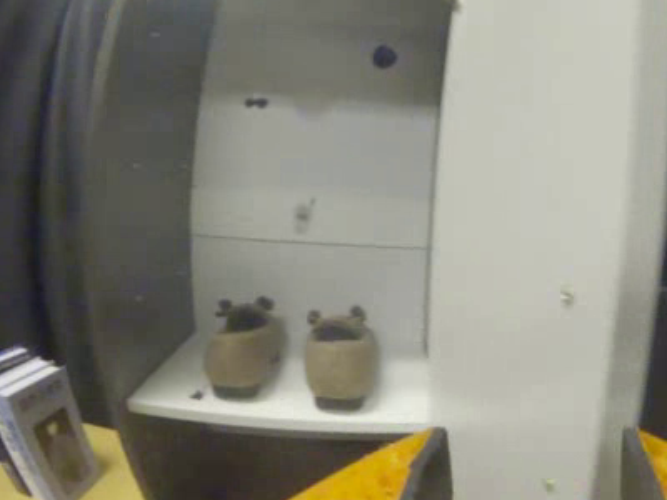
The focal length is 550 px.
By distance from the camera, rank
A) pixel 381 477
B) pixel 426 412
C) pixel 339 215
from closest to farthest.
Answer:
1. pixel 381 477
2. pixel 426 412
3. pixel 339 215

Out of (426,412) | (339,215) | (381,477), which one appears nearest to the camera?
(381,477)

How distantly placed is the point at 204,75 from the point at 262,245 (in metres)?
0.304

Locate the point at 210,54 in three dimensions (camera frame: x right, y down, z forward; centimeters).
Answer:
(-21.3, -32.8, 79.0)

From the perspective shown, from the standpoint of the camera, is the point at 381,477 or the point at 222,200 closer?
the point at 381,477

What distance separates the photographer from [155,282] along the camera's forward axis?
26.77 inches

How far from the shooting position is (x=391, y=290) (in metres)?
0.805

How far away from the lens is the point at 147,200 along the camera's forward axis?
648mm

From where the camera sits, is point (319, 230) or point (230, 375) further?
point (319, 230)

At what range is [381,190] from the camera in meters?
0.787

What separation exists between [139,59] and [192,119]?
215mm

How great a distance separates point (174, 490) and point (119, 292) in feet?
0.980

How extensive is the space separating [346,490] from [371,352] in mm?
499

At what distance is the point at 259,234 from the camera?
2.652 ft

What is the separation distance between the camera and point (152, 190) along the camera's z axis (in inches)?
26.03

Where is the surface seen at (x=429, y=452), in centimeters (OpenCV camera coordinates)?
(2.1, 6.0, 13.1)

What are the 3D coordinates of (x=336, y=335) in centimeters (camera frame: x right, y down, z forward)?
(-0.1, 11.5, 64.7)

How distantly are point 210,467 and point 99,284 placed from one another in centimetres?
36.2

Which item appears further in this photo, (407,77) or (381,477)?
(407,77)

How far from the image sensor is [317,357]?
58.3cm

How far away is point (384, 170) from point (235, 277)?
0.286 metres

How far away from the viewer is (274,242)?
80.9 cm

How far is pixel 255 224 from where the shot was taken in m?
0.807
